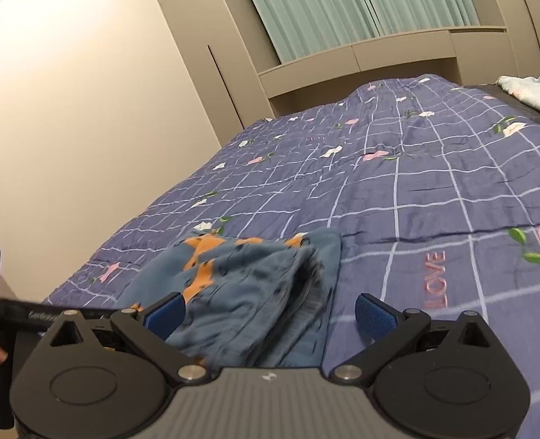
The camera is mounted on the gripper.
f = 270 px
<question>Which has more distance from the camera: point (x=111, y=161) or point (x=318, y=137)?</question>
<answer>Point (x=111, y=161)</answer>
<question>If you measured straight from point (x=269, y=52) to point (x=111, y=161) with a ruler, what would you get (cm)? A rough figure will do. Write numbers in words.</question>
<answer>One hundred fifty-six centimetres</answer>
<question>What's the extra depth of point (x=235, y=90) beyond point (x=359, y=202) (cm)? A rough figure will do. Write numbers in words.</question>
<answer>One hundred sixty centimetres</answer>
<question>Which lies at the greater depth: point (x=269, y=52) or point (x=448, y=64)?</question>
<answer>Point (x=269, y=52)</answer>
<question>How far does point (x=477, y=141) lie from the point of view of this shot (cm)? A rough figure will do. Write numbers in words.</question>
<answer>Thirty centimetres</answer>
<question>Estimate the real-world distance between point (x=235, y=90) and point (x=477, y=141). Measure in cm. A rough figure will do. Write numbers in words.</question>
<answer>One hundred eighty-nine centimetres</answer>
